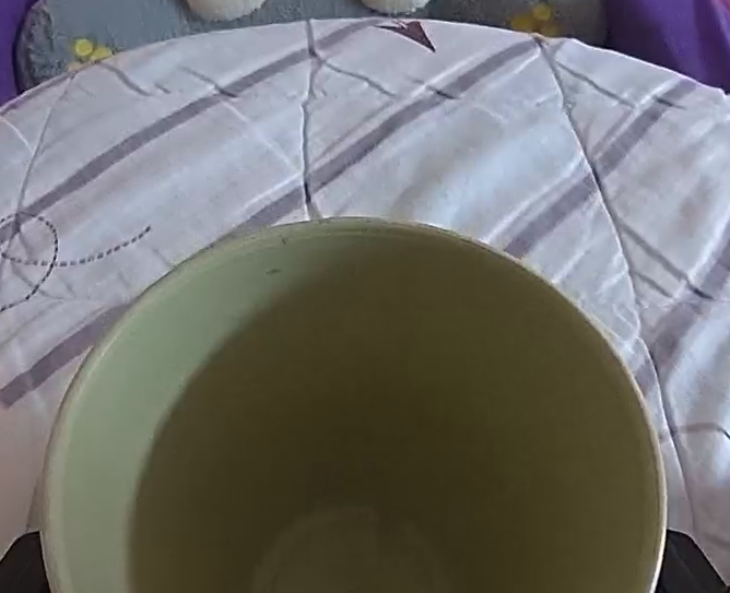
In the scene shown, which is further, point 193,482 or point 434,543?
point 434,543

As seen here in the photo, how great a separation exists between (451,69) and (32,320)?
19.5cm

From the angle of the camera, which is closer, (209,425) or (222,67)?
(209,425)

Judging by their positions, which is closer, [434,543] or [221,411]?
[221,411]

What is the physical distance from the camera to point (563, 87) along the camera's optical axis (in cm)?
27.5

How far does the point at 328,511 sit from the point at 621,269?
0.140 metres

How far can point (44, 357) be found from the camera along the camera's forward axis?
0.194 metres

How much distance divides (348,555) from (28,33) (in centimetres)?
65.7

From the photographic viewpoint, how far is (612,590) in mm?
81

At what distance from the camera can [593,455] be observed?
0.094 metres

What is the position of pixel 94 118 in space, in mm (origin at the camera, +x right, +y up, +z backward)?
(-109, 72, -251)

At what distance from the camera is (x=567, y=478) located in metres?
0.100

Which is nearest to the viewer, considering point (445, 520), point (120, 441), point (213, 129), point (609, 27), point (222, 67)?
point (120, 441)

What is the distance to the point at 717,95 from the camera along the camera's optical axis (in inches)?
11.19

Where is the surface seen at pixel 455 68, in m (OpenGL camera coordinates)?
(0.039, 0.098, -0.277)

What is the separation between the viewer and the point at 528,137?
0.256 meters

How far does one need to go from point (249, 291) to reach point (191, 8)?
2.151ft

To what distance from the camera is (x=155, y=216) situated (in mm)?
225

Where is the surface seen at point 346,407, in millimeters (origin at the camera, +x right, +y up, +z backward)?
(-3, -21, -125)

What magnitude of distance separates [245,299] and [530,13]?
0.657 m

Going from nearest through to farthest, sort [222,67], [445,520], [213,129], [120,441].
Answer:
[120,441]
[445,520]
[213,129]
[222,67]

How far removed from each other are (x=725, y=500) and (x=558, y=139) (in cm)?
15.1

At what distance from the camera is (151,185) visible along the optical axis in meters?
0.233
